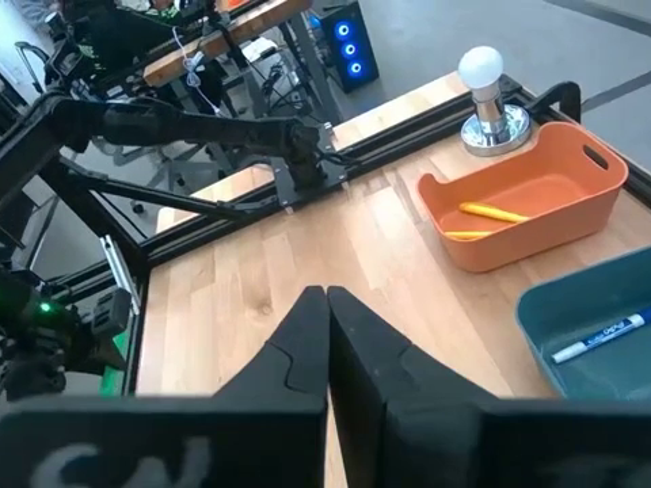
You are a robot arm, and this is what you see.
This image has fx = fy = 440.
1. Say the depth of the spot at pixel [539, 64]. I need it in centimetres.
237.2 cm
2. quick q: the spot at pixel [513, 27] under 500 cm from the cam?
yep
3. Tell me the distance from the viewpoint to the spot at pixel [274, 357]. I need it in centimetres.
6.9 cm
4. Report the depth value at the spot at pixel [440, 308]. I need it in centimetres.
55.4 cm
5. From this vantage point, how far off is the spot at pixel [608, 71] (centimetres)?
215.1 cm
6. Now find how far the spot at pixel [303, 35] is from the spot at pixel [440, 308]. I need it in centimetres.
187.6 cm
